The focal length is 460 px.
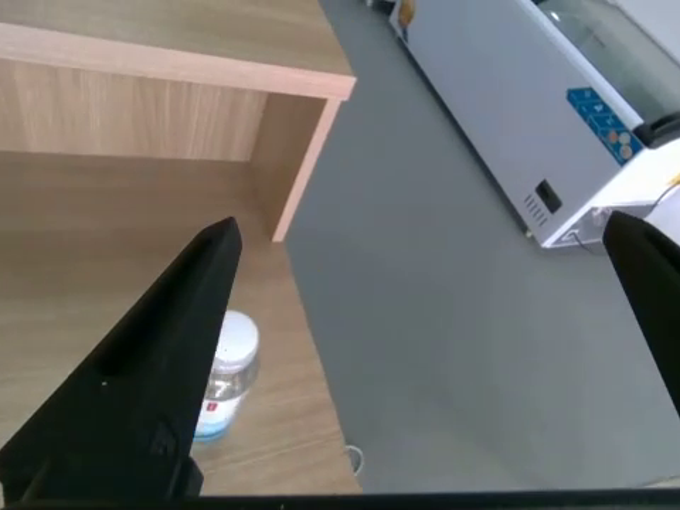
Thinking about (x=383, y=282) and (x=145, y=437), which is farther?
(x=383, y=282)

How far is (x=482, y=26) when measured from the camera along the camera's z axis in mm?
2067

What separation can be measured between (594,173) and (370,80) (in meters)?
1.194

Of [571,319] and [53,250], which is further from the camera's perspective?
[571,319]

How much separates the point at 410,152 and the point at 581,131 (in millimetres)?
735

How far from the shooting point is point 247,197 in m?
0.631

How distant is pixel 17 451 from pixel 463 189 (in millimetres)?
2151

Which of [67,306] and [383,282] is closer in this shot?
[67,306]

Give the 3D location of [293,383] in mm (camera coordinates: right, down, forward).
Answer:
(-48, 140, 512)

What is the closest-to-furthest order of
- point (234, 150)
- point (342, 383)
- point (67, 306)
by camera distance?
1. point (67, 306)
2. point (234, 150)
3. point (342, 383)

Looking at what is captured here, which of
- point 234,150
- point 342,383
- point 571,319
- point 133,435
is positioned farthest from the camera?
point 571,319

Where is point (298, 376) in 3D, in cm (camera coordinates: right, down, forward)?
(-4.4, 13.4, 51.7)

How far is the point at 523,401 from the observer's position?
1539mm

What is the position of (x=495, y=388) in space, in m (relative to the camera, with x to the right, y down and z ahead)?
(0.533, 0.458, 1.532)

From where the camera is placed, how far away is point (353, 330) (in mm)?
1493

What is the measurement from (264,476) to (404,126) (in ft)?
6.553

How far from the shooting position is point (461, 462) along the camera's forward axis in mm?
1346

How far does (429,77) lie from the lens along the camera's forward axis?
2.442 metres

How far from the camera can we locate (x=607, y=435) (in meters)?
1.564

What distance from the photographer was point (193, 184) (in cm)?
60.7

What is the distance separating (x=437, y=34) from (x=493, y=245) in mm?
1177

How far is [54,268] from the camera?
48.3cm

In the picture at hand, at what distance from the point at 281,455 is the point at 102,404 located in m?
0.430
